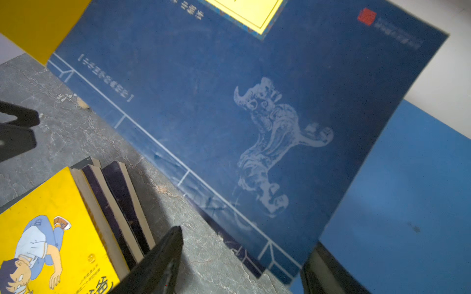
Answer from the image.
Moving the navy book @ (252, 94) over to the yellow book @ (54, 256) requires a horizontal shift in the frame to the left.
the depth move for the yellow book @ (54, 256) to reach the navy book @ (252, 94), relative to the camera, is closer
